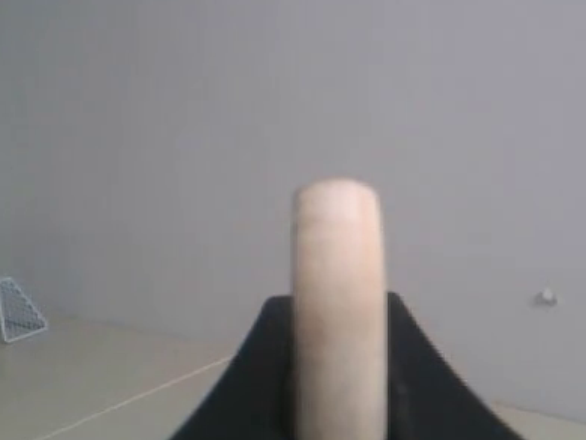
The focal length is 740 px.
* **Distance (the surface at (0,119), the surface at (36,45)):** 27 cm
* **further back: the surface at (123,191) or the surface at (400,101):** The surface at (123,191)
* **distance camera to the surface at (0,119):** 169 cm
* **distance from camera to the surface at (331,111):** 94 cm
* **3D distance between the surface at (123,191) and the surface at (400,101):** 67 cm
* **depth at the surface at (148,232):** 132 cm
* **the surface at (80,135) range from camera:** 143 cm
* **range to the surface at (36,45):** 149 cm
